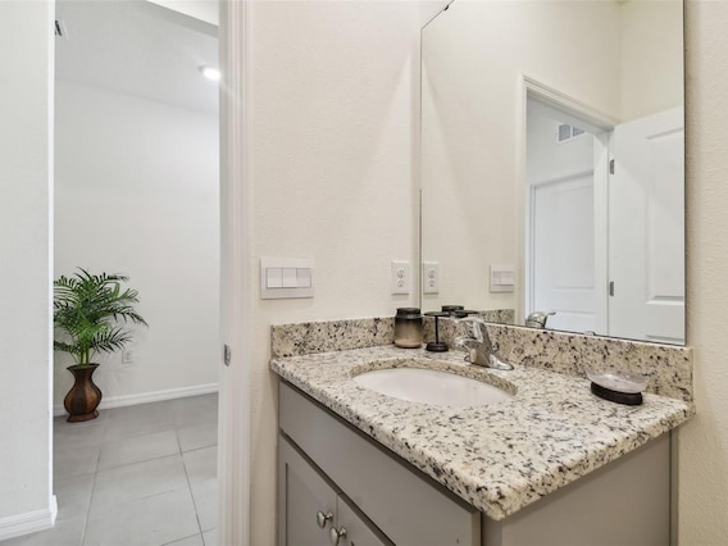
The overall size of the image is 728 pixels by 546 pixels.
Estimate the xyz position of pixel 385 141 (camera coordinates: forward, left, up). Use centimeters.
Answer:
(120, -7, 44)

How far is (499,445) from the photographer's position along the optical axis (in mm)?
477

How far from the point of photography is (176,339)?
3222mm

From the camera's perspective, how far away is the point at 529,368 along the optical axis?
34.5 inches

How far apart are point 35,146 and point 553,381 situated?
201 cm

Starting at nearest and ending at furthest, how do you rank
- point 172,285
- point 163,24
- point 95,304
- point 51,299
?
point 51,299 < point 163,24 < point 95,304 < point 172,285

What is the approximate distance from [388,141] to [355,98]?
0.17m

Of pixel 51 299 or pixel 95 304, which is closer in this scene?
pixel 51 299

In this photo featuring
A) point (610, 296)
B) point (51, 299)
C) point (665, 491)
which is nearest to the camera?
point (665, 491)

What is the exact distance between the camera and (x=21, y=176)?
1.44 m

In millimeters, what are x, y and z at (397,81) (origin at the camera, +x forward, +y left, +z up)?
(1229, -118, 659)

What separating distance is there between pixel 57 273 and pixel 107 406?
3.65ft

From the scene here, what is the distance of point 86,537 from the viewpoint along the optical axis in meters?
1.46

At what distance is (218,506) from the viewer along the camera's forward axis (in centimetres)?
98

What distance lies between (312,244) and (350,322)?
0.27m

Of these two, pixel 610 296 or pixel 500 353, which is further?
pixel 500 353

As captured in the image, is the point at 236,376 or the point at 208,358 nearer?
the point at 236,376

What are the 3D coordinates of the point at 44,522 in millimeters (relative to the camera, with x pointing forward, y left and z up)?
(1482, 1307, -1020)

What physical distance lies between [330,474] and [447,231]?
0.82m

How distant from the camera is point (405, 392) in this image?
95cm

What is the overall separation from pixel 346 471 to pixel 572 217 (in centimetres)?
78

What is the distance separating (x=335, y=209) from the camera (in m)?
1.10

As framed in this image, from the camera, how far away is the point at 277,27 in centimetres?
102
